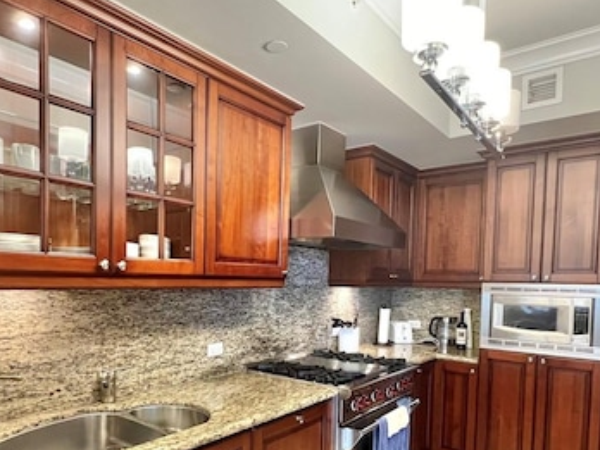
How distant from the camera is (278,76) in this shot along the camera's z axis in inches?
86.4

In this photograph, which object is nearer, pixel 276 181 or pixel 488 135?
pixel 488 135

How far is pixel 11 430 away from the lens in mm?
1401

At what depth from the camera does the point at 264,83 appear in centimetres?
226

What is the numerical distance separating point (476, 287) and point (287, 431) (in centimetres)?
218

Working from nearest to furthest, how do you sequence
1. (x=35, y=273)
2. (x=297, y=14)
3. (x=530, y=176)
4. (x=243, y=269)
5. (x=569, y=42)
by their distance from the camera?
(x=35, y=273), (x=297, y=14), (x=243, y=269), (x=569, y=42), (x=530, y=176)

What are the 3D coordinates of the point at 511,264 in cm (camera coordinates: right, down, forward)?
(147, 32, 327)

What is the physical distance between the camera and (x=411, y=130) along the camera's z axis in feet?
9.71

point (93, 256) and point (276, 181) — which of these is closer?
point (93, 256)

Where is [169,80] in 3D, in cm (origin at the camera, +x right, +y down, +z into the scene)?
(-53, -56, 184)

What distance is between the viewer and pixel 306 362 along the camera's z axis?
2.79 meters

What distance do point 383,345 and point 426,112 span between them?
1.93 metres

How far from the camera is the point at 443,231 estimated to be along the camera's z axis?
3747 millimetres

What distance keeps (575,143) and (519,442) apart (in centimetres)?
203

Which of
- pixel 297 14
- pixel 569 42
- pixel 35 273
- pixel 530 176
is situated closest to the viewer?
pixel 35 273

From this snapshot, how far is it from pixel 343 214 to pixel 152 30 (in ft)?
4.28

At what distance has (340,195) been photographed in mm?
2661

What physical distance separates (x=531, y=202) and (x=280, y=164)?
6.23 feet

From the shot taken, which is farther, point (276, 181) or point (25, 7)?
point (276, 181)

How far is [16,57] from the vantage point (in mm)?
1378

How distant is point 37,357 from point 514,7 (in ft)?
8.98

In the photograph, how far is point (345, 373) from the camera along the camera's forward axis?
2.58m

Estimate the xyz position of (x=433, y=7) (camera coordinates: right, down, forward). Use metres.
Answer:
(0.36, -0.59, 1.41)
